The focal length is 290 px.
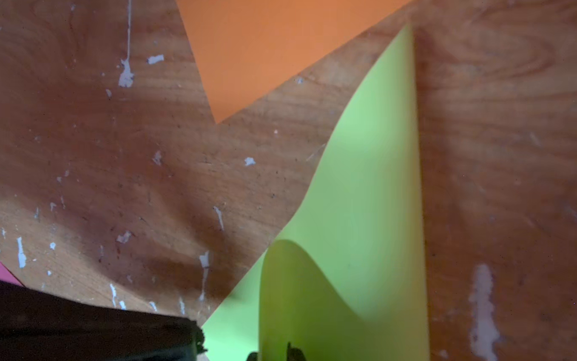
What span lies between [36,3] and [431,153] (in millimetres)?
236

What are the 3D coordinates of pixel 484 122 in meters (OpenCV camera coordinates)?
(0.057, -0.015, 0.089)

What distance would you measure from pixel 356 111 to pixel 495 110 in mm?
39

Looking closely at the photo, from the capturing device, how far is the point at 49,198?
0.17m

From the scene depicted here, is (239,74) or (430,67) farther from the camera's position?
(239,74)

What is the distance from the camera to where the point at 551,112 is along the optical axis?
0.08 meters

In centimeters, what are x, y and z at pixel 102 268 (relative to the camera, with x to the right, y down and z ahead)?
(-10.4, 4.6, 15.0)

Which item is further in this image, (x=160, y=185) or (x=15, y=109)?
(x=15, y=109)

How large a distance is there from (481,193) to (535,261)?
2.2 cm

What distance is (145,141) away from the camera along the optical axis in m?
0.14

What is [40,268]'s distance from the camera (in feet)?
0.56

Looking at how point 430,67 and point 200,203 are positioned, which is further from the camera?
point 200,203

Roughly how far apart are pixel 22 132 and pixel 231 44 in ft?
0.54

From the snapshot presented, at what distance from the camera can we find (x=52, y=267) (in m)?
0.17

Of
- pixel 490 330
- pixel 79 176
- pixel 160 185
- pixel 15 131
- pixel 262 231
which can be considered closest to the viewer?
pixel 490 330

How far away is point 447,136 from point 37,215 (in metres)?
0.23

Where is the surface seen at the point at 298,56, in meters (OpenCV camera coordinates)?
(0.003, -0.042, 0.111)

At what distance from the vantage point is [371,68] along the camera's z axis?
101 mm

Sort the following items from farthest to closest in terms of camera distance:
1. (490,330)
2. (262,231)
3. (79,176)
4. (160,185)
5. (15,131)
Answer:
(15,131) → (79,176) → (160,185) → (262,231) → (490,330)

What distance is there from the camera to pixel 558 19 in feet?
0.28

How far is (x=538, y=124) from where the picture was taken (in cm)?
8.4

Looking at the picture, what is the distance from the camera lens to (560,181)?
0.08 meters

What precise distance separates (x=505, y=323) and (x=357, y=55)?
3.55 inches
